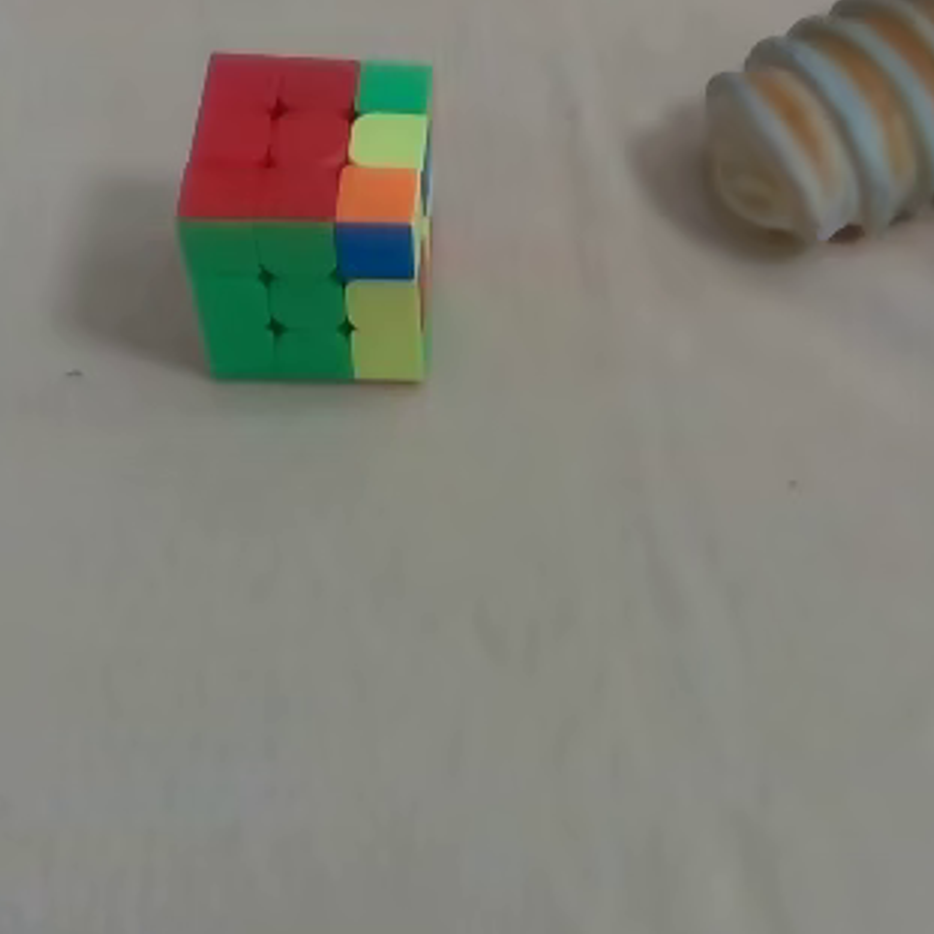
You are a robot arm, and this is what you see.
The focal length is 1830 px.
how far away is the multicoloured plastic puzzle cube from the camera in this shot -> I'd estimate 42.8 cm.
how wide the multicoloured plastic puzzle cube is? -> About 5.7 cm, judging by the image.
